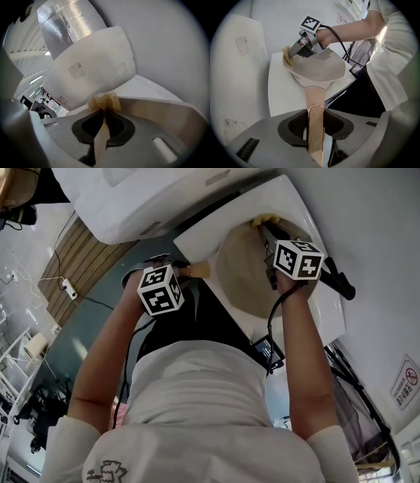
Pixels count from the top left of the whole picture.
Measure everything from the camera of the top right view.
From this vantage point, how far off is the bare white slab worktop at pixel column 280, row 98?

126 mm.

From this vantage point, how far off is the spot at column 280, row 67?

198 mm.

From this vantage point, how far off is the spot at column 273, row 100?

116 mm.

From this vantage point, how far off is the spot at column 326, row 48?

188 mm.

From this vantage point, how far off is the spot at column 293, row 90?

151 mm.

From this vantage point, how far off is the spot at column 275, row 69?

183 mm.

